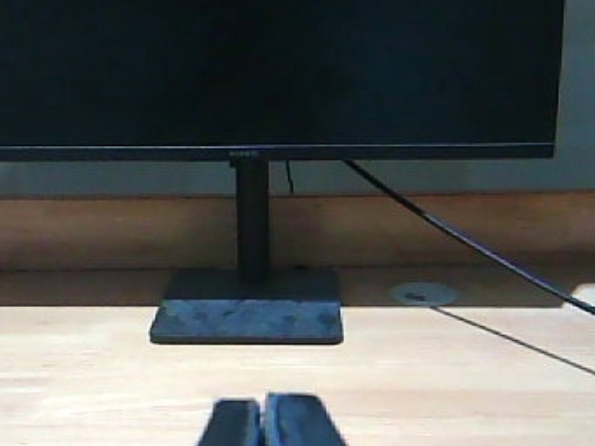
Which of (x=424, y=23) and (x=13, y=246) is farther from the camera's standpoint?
(x=13, y=246)

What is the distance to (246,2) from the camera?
2.431 feet

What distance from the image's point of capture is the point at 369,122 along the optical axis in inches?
30.49

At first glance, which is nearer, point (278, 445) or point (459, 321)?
point (278, 445)

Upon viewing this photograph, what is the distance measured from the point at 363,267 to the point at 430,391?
0.957ft

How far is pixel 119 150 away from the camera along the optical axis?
76.9 cm

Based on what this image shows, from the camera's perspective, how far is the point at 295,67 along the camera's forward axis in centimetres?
75.9

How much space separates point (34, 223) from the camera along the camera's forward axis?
0.928m

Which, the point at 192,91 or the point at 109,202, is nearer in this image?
the point at 192,91

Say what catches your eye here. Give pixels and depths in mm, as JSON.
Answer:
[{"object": "black monitor", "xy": [246, 0], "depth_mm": 741}]

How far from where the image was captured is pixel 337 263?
0.965 meters

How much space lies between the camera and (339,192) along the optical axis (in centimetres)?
94.4

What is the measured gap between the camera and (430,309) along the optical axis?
2.812 feet

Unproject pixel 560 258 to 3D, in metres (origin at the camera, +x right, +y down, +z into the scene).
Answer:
(0.294, 0.040, 0.975)

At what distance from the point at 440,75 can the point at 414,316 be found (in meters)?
0.232

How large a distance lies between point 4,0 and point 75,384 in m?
0.327

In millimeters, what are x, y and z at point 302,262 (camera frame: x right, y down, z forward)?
(7, 44, 961)

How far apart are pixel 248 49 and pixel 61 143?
18.6cm
